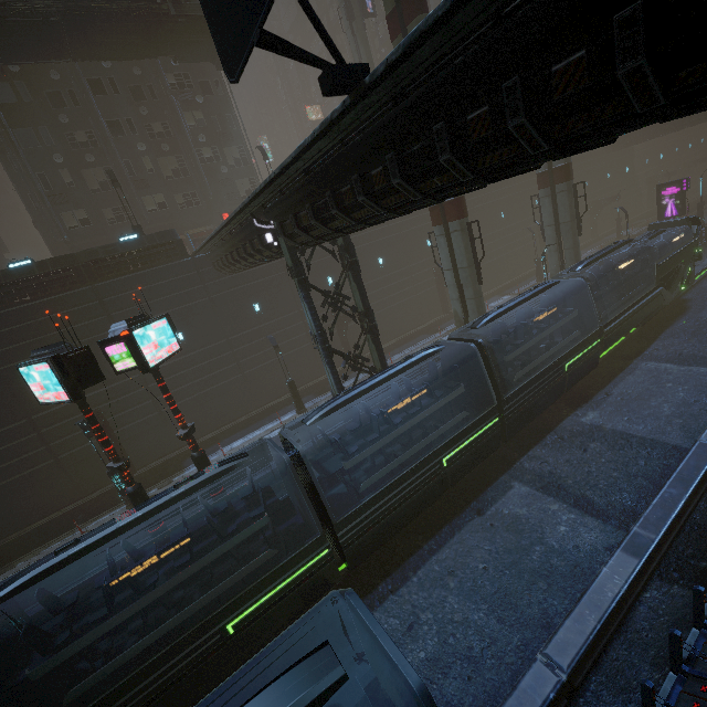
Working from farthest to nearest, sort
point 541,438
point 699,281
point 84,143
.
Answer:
point 84,143
point 699,281
point 541,438

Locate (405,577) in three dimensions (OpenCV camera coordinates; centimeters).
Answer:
(178, 759, 1200)

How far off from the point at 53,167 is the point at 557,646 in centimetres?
3977

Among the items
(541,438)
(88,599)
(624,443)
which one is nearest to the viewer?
(88,599)

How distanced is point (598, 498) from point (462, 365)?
6.64m

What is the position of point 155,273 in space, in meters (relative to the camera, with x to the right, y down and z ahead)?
(-12.84, -5.19, 22.89)

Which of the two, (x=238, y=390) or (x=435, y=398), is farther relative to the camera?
(x=238, y=390)

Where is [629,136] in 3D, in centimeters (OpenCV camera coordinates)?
(3594, -2830, 4609)

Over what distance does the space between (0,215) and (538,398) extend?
8287 centimetres

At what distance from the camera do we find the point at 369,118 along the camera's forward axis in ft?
24.9

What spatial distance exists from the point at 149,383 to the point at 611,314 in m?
27.7

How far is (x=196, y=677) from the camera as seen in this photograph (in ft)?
30.2

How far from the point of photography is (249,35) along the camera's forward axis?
5207 mm

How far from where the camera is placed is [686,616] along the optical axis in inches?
326

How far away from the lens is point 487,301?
36.1m

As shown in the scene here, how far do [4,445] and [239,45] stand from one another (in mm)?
25277

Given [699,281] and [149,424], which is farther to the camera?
[699,281]

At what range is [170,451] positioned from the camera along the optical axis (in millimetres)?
24734

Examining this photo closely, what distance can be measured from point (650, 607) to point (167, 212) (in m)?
37.9

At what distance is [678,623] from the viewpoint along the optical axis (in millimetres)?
8281

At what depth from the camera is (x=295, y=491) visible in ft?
36.4

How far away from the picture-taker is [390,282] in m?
32.6

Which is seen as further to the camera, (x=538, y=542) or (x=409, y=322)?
(x=409, y=322)
